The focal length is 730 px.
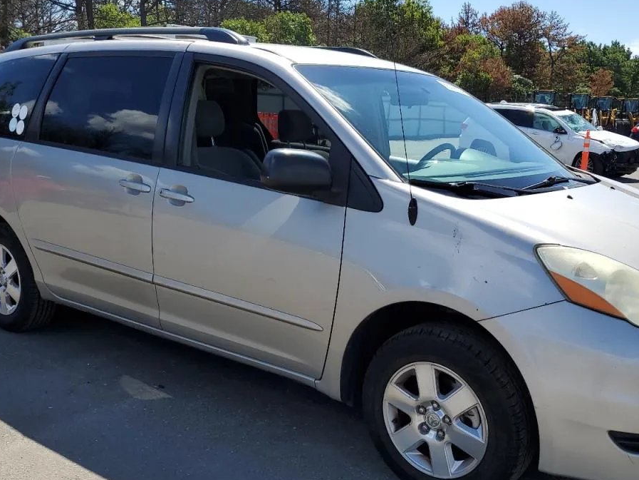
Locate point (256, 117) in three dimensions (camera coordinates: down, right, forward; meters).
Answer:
(-0.72, -0.37, 4.38)

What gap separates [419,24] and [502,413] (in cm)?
4150

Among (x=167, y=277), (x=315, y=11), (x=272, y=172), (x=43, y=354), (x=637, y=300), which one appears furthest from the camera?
(x=315, y=11)

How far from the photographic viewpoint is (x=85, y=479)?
316 cm

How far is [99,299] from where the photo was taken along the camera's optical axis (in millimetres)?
4277

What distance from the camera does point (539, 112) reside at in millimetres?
17469

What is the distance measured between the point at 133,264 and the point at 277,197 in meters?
1.04

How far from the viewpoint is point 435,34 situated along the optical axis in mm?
43453

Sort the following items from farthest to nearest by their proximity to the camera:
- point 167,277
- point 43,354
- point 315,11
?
point 315,11 > point 43,354 > point 167,277

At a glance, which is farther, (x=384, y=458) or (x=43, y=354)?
(x=43, y=354)

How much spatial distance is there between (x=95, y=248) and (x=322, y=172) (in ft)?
5.39

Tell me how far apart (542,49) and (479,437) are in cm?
6049

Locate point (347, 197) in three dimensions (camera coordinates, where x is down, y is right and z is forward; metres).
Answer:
(-0.18, 0.12, 3.15)

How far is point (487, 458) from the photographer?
2.76 m

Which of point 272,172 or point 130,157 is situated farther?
point 130,157

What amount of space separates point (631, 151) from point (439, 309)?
53.4 feet

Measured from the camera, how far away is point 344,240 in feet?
10.2

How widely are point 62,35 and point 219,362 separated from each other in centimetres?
240

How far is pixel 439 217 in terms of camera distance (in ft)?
9.56

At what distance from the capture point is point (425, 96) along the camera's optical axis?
401 cm

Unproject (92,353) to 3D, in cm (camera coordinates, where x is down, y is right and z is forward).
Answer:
(71, -142, 462)

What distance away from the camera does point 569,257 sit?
2676 millimetres
